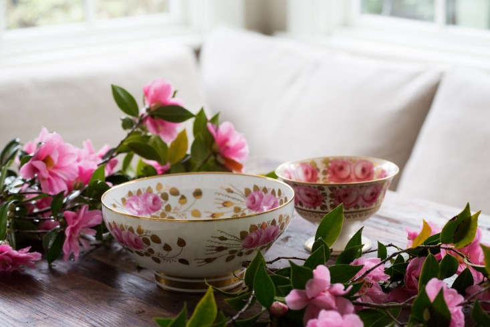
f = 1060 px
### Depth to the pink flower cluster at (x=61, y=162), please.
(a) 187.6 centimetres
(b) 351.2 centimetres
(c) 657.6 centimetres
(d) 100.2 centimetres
d

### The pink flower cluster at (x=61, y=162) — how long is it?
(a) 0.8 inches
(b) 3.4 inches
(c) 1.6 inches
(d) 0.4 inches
b

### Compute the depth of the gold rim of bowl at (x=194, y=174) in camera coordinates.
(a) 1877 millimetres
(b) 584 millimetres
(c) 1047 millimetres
c

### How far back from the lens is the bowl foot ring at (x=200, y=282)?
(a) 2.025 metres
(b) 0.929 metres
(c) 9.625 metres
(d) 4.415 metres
b

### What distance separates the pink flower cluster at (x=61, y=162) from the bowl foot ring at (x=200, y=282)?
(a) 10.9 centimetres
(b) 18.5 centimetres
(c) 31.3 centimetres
b

